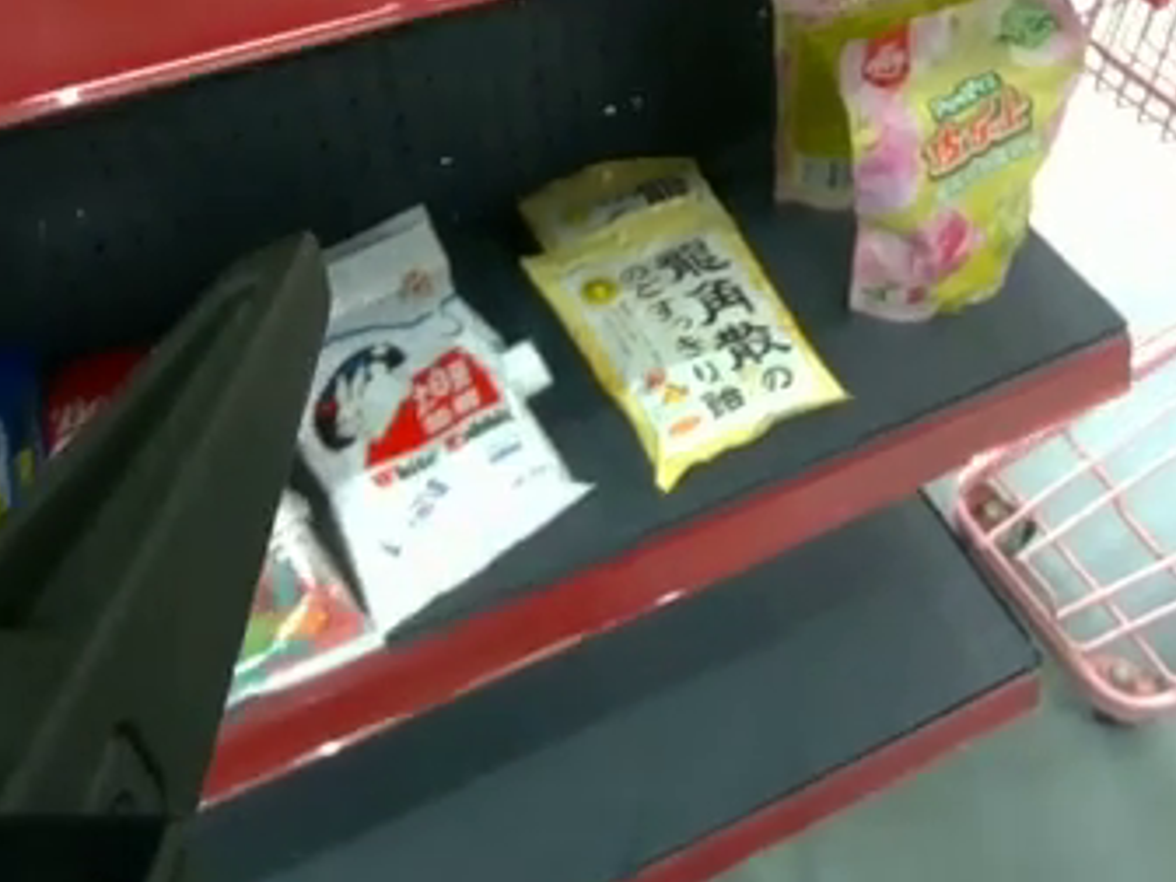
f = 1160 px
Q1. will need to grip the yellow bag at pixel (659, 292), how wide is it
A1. 13.1 cm

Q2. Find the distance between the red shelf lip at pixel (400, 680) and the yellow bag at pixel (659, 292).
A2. 28.0 cm

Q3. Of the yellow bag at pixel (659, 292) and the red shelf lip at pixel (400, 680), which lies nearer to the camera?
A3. the red shelf lip

